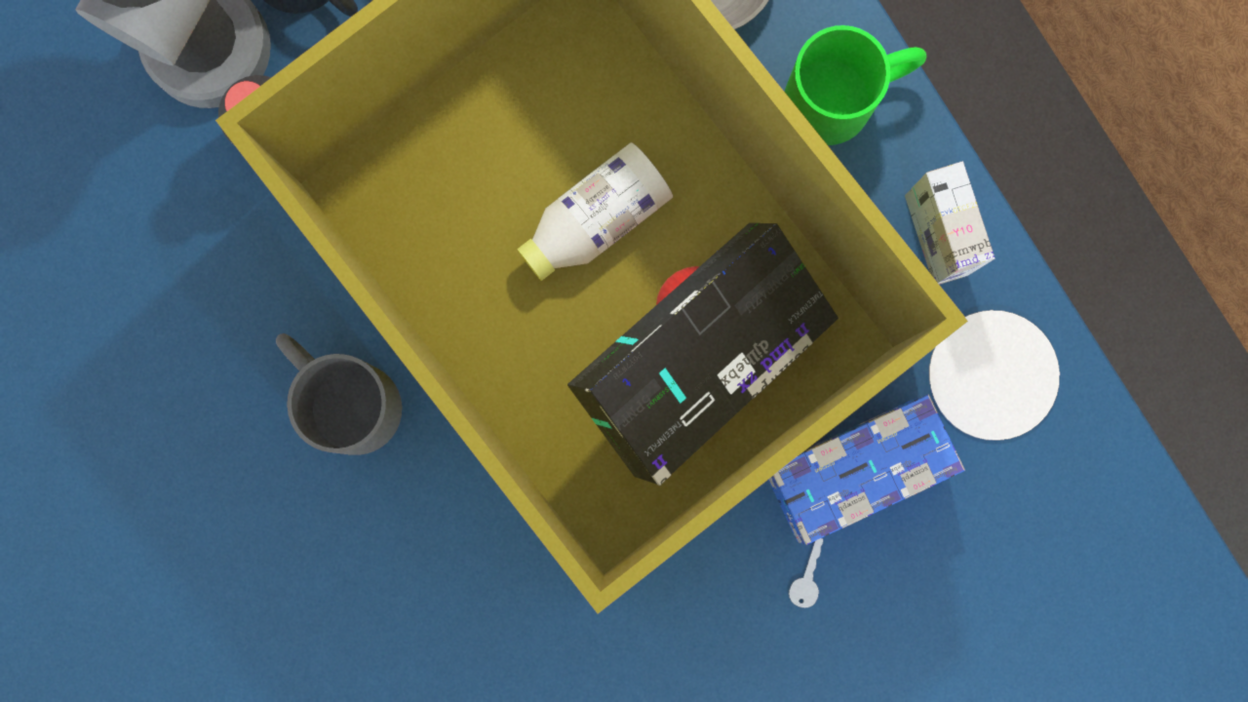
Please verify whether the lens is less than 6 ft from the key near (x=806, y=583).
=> Yes
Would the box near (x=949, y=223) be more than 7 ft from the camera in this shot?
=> No
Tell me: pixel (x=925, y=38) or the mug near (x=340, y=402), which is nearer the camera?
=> The mug near (x=340, y=402)
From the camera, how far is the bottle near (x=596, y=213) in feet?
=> Roughly 4.1 ft
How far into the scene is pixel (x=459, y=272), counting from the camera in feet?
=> Roughly 4.3 ft
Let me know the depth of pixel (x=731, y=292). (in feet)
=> Roughly 3.9 ft
